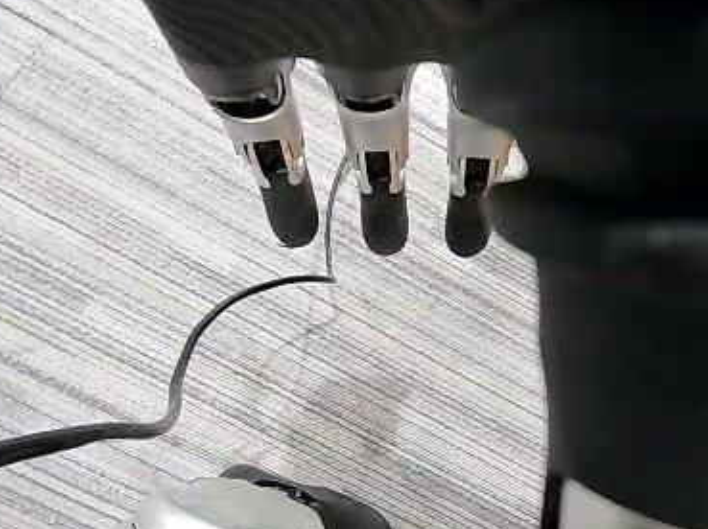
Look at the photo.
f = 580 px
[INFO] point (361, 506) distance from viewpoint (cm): 56
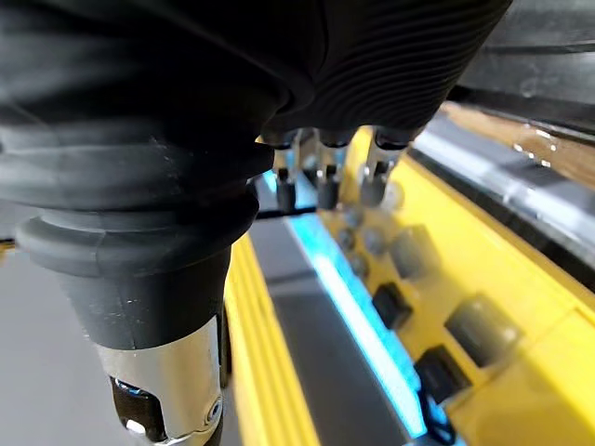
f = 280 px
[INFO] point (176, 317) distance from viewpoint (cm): 8
